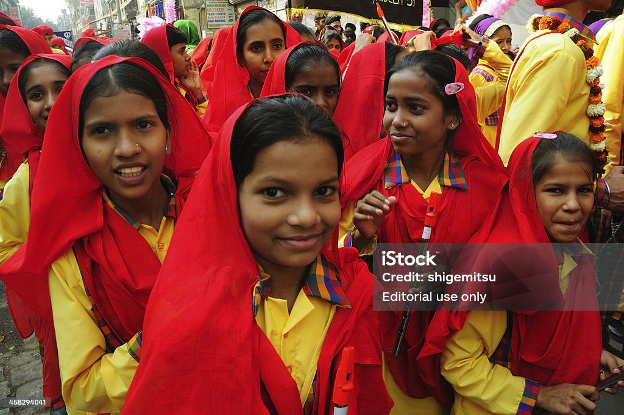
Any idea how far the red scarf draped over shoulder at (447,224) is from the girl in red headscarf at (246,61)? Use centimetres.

About 93.9 centimetres.

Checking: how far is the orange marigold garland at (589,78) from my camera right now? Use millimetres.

About 1309 millimetres.

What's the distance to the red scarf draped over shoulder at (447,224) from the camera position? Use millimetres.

About 1110 millimetres.

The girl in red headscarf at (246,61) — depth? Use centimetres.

About 173.1 centimetres.

